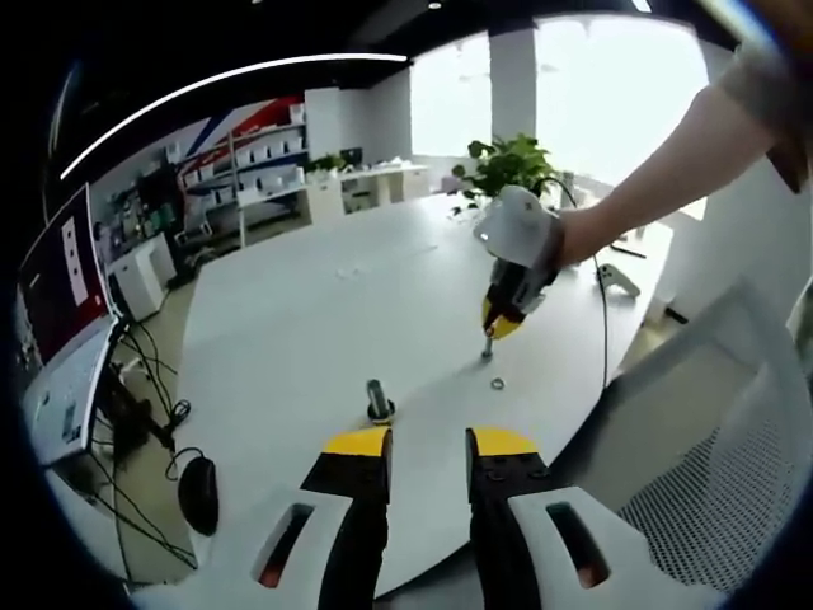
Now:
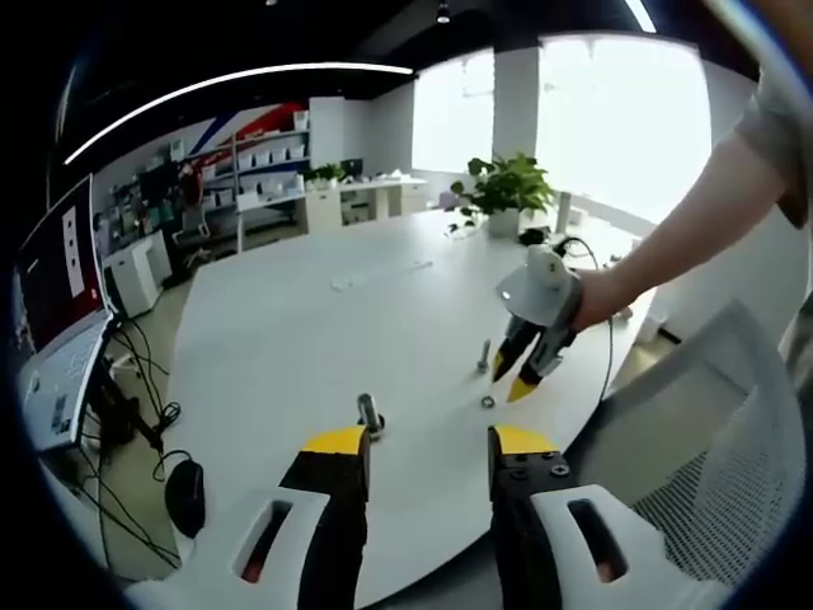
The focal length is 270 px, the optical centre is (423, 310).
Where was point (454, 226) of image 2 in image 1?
[457, 209]
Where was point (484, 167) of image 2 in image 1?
[485, 149]
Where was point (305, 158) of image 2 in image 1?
[303, 150]
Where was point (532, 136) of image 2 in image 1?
[532, 117]
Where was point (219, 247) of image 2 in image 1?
[222, 244]
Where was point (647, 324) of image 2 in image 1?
[654, 304]
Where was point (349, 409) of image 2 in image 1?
[360, 397]
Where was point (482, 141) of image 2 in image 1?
[481, 124]
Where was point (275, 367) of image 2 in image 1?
[283, 359]
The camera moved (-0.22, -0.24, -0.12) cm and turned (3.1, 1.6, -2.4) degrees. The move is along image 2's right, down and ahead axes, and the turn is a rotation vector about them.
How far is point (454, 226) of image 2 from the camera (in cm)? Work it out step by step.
Same point in image 1: (457, 209)
Lens distortion: small
With the camera's turn undone = (457, 209) rotated by (-3.1, -1.6, 2.4) degrees = (453, 227)
Parallax in x = 453 - 454 = -1 px, too small to triangulate
Estimated depth ≈ 97.8 cm
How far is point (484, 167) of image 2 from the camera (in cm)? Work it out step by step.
Same point in image 1: (485, 149)
Lens distortion: too large to triangulate
Estimated depth ≈ 93.6 cm
